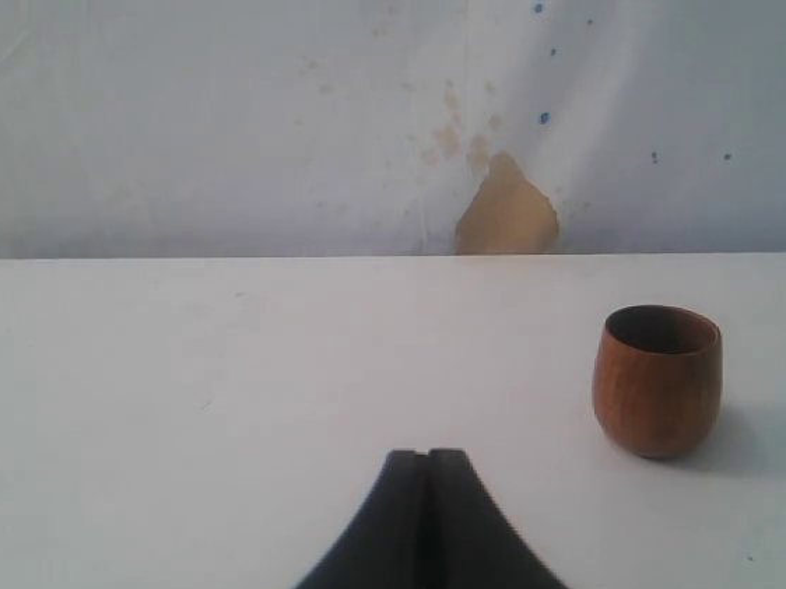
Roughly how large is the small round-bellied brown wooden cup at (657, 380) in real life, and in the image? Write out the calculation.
Actual size ≈ 9.2 cm
Edges: (657, 305), (657, 458)
Size in the image = 458 - 305 = 153 px
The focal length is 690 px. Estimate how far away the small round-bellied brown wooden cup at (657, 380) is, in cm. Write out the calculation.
Distance = focal length × actual size / size in the image = 690 × 9.2 / 153 = 41.5 cm
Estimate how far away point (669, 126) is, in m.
0.631
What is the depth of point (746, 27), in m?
0.577
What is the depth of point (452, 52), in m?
0.609
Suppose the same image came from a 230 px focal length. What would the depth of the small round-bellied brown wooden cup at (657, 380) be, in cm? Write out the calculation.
Distance = focal length × actual size / size in the image = 230 × 9.2 / 153 = 13.8 cm
